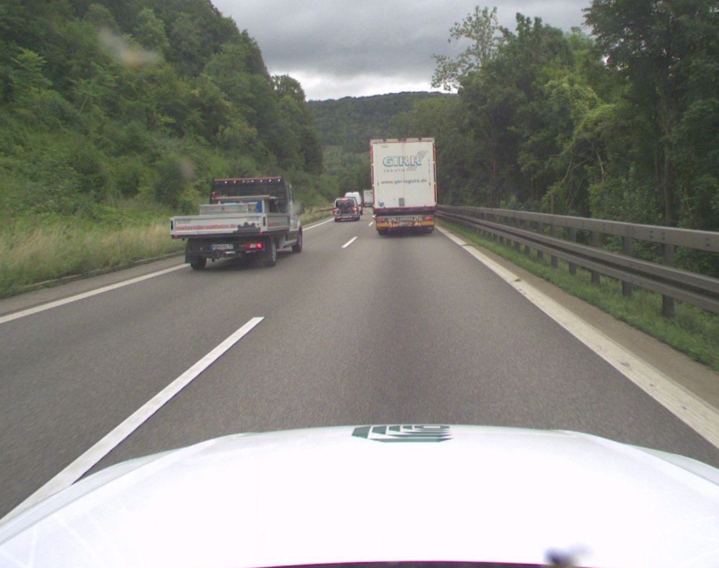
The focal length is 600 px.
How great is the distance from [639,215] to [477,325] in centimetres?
1232

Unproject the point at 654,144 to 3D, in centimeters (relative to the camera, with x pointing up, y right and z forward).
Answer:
(476, 1033, 1976)

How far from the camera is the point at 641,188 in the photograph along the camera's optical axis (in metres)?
18.0

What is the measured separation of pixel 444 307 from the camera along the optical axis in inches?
336

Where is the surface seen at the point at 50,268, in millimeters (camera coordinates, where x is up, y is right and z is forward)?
(359, -6208, 12584)

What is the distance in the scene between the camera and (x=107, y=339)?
7.31 m

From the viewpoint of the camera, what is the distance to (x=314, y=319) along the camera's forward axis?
317 inches

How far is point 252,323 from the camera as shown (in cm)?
791

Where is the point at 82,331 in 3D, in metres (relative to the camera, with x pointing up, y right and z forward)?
(-0.54, -3.40, 7.76)

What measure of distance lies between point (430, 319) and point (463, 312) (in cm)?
66

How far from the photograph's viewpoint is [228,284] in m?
11.9

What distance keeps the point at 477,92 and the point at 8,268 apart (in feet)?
103

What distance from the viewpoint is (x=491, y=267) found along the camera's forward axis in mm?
12854

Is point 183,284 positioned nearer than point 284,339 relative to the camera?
No

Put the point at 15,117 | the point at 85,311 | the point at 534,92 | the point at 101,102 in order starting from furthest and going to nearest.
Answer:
the point at 101,102 → the point at 15,117 → the point at 534,92 → the point at 85,311

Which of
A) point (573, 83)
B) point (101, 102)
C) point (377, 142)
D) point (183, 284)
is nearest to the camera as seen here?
point (183, 284)

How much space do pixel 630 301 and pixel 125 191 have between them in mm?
59144

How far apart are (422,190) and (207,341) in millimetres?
16808

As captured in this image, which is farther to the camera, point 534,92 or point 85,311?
point 534,92

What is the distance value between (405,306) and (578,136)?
21361mm

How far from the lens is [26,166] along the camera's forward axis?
45.3 m

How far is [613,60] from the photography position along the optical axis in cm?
1940

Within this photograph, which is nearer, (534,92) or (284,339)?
(284,339)
